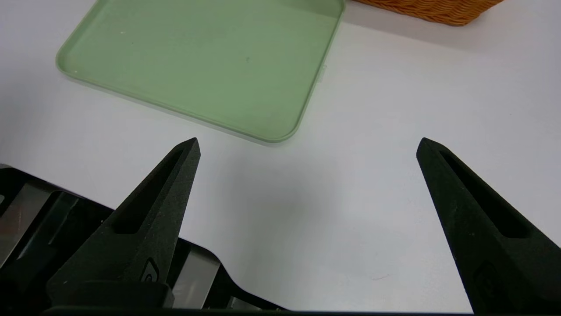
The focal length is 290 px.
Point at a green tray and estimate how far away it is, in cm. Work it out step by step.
Position in the image: (217, 59)
Edges: (61, 71), (320, 71)
Span in pixels = 320 - 61 = 259 px
Real span ≈ 38.0 cm
Depth = focal length · real span / span in pixels = 290 · 38.0 / 259 = 42.5 cm
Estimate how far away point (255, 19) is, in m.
0.428
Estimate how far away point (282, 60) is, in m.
0.402
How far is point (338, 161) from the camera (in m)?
0.351
